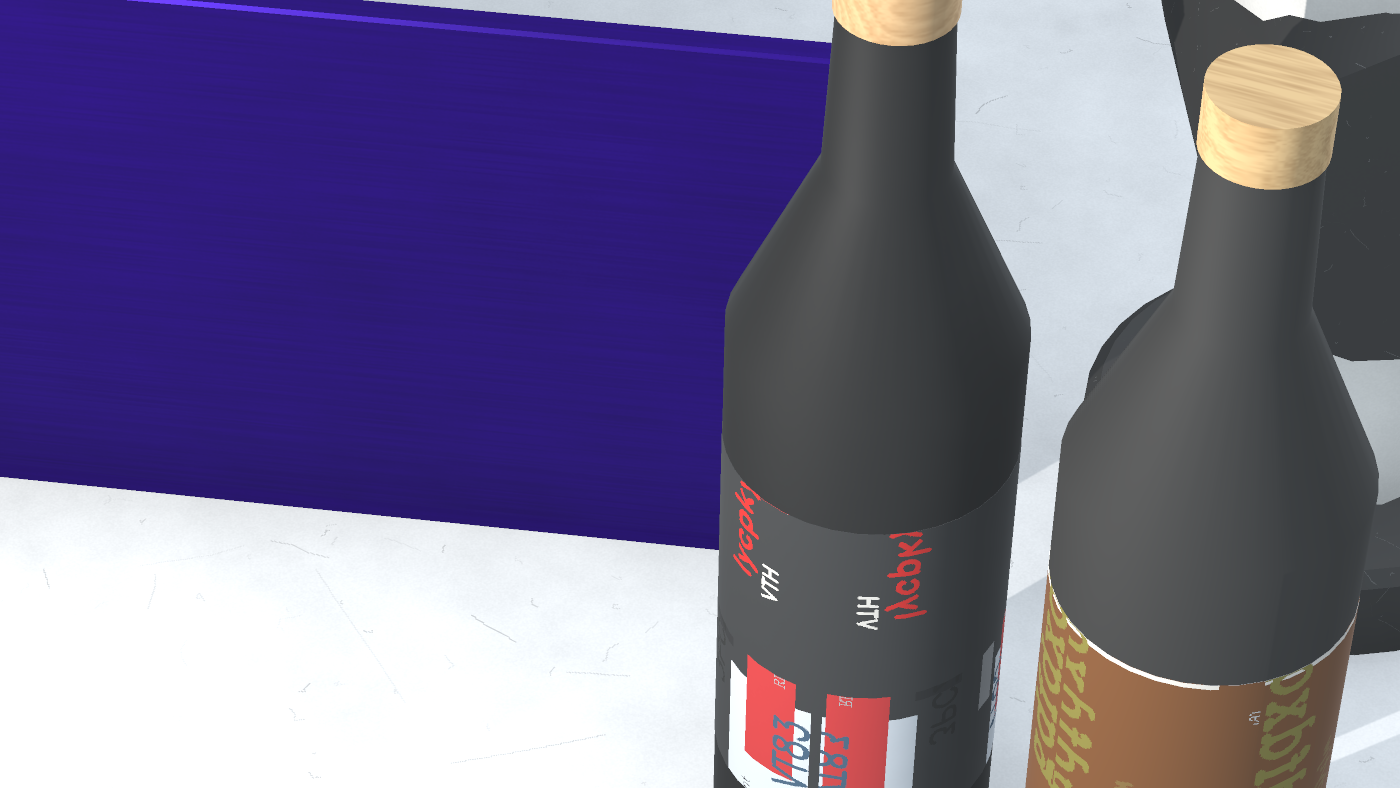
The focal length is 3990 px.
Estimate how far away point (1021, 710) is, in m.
1.147
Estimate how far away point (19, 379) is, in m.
1.173
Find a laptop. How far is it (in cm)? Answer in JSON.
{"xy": [386, 254], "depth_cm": 111.0}
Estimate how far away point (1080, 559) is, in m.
0.949
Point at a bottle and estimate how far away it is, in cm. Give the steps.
Position in the image: (1215, 485)
Edge pixels: (1078, 408), (1367, 439)
Size in pixels = sqrt((1367 - 1078)**2 + (439 - 408)**2) = 291 px
Real size ~ 6.8 cm
Depth = focal length * real size / size in pixels = 3990 * 6.8 / 291 = 93.2 cm
